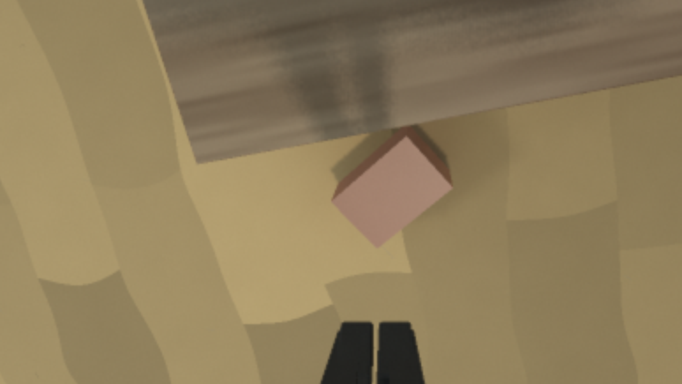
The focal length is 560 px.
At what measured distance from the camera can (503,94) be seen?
0.500ft

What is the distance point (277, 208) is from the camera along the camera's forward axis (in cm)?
26.1

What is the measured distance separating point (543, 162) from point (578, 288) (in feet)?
0.21

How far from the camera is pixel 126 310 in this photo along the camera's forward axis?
0.29m

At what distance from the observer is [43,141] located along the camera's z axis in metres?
0.26

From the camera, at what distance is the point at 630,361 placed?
0.869ft

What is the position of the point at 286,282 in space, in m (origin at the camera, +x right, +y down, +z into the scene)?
(-0.026, 0.044, 0.273)

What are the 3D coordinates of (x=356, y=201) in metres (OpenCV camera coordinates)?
(0.007, 0.004, 0.229)

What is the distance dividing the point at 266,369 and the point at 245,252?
0.07m

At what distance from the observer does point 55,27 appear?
0.806 ft

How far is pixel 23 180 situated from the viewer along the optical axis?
272 millimetres

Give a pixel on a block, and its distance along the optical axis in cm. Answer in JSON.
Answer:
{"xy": [392, 187], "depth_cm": 22.5}

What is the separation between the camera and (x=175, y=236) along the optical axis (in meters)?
0.27

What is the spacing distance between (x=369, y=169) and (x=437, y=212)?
1.81 inches
